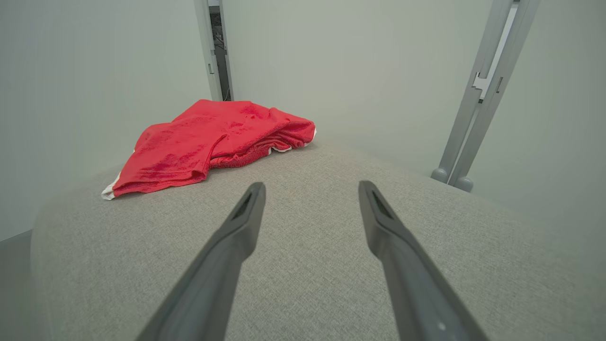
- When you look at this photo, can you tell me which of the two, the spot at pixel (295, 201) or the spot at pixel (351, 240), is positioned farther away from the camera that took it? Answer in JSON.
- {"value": "spot at pixel (295, 201)"}
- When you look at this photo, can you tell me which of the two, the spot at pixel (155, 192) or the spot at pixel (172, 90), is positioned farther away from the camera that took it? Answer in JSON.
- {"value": "spot at pixel (172, 90)"}
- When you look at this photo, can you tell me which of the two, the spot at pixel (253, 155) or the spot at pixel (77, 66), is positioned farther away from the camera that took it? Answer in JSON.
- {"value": "spot at pixel (77, 66)"}
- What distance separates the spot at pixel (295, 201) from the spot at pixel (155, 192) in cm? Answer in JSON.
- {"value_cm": 21.1}
